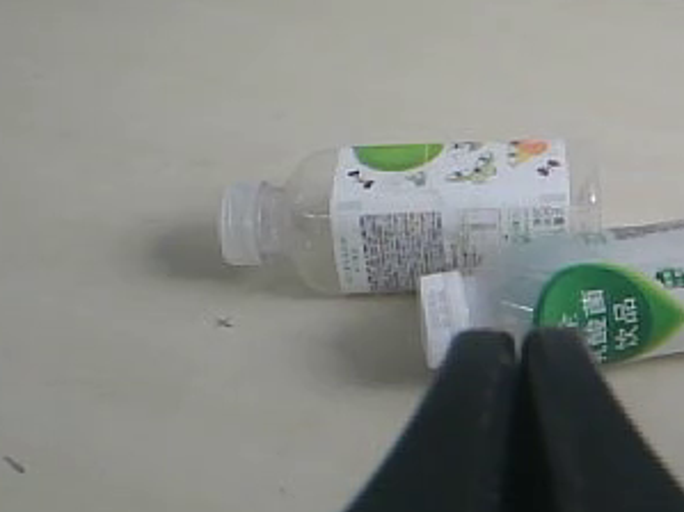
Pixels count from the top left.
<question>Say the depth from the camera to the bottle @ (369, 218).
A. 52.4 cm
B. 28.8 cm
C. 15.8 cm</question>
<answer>A</answer>
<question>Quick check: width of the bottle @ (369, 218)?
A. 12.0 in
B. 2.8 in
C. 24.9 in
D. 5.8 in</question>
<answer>B</answer>
